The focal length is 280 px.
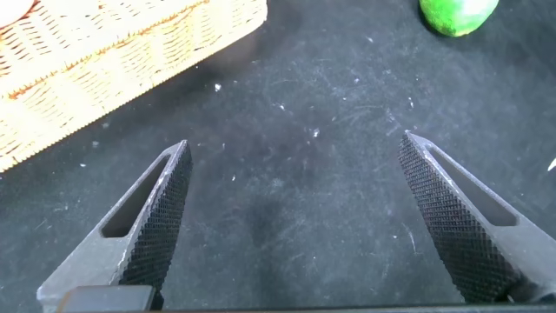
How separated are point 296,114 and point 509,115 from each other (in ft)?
0.71

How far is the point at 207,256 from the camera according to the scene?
19.5 cm

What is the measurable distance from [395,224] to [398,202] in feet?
0.06

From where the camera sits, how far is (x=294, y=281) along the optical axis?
198 millimetres

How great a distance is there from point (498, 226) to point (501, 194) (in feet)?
0.74

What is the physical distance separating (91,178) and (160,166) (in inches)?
4.93

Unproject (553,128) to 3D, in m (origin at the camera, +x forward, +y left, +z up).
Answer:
(0.279, -0.282, 0.027)

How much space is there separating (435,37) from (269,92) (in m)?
0.19

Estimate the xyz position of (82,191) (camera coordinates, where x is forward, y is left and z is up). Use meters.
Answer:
(0.195, 0.132, -0.025)

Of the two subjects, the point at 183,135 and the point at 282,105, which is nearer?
the point at 183,135

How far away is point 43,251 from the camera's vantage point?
18.0 cm

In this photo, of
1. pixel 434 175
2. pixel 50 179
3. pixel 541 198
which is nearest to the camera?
pixel 434 175

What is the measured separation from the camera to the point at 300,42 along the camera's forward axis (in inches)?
10.35

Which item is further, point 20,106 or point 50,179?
point 50,179

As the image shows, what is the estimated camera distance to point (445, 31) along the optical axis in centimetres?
27.7

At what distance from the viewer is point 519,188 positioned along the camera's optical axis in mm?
252

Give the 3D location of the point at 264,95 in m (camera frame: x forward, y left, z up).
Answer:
(0.240, 0.007, 0.051)

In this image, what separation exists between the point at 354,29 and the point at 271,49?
0.292 feet

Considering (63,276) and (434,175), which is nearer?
(63,276)

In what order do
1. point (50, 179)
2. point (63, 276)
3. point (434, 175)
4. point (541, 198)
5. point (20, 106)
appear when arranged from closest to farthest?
point (63, 276)
point (434, 175)
point (20, 106)
point (50, 179)
point (541, 198)

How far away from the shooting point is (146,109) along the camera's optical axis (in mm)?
220

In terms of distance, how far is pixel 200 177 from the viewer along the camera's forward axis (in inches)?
8.29

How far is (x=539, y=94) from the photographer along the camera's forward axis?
11.42 inches
